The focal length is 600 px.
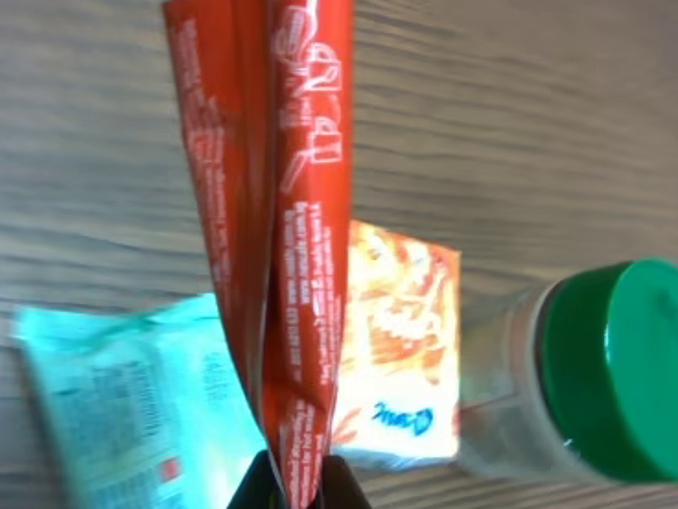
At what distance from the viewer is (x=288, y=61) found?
72 mm

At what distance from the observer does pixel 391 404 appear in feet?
0.613

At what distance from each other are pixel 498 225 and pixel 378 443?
0.136m

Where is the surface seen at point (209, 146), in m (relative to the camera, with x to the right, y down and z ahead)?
(-0.017, -0.014, 0.077)

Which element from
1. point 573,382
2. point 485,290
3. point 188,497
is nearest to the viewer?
point 188,497

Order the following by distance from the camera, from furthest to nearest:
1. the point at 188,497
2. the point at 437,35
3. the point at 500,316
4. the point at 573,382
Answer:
the point at 437,35
the point at 500,316
the point at 573,382
the point at 188,497

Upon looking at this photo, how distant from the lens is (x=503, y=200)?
0.287 meters

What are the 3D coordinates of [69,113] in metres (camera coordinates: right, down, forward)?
(-0.087, -0.045, 0.188)

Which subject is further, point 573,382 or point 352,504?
point 573,382

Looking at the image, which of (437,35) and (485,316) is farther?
(437,35)

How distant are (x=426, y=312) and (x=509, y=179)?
0.117 meters

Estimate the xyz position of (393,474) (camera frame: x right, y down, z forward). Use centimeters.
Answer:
(1.9, 7.9, 21.5)

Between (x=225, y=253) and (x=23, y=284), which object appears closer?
(x=225, y=253)

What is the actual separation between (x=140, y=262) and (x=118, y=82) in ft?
0.209

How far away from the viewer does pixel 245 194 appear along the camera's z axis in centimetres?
7.6

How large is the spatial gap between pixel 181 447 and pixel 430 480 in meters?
0.106

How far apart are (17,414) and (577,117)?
1.014 feet

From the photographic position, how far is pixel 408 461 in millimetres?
190

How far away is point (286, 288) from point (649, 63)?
1.337ft

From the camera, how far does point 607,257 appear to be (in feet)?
1.043

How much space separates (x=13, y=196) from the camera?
17.2 cm

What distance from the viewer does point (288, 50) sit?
0.072 metres

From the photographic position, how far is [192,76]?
0.254ft
